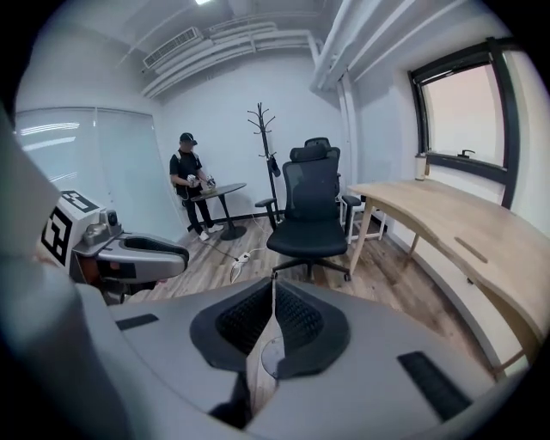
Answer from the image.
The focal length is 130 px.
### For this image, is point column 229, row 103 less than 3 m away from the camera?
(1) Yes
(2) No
(1)

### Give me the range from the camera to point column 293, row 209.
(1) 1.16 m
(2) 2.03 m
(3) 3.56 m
(1)

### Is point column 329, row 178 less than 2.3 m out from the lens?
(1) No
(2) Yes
(2)

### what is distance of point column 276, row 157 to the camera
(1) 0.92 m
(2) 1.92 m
(2)

